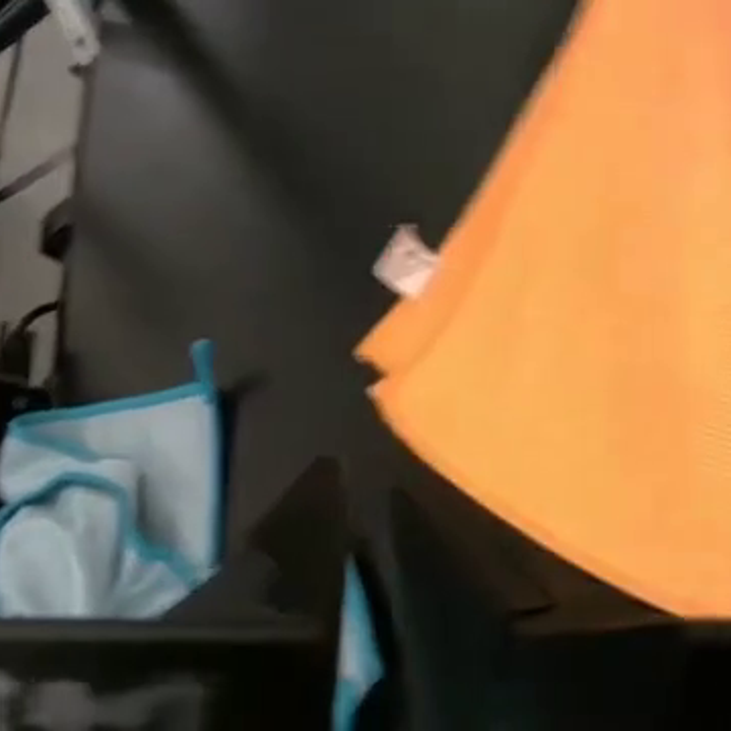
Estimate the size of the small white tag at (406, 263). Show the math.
Actual size ≈ 2.4 cm
Edge pixels: (390, 289), (421, 241)
Size in the image = √((421 − 390)² + (289 − 241)²) = 57 px
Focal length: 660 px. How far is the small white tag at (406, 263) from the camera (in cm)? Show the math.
Distance from the camera = focal length × actual size / size in the image = 660 × 2.4 / 57 = 27.8 cm
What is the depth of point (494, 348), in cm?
23.9
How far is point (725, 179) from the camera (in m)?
0.21
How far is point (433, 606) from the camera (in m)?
0.08
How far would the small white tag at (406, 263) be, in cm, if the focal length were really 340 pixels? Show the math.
Distance from the camera = focal length × actual size / size in the image = 340 × 2.4 / 57 = 14.3 cm
